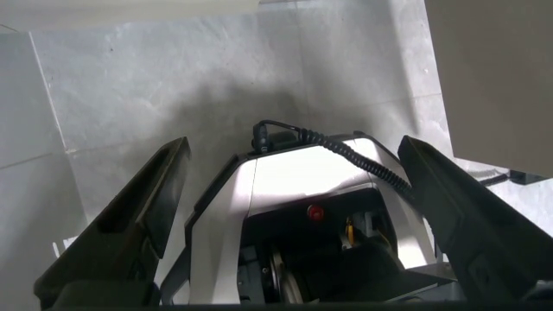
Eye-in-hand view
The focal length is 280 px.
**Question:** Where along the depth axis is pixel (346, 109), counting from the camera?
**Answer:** approx. 74.0 cm

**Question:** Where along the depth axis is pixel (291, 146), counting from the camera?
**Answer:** approx. 48.6 cm

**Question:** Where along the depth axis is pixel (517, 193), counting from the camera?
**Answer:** approx. 91.8 cm

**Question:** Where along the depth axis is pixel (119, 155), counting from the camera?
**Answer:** approx. 63.3 cm

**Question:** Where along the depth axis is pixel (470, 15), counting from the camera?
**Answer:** approx. 53.2 cm

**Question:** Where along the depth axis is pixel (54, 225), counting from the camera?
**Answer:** approx. 54.0 cm

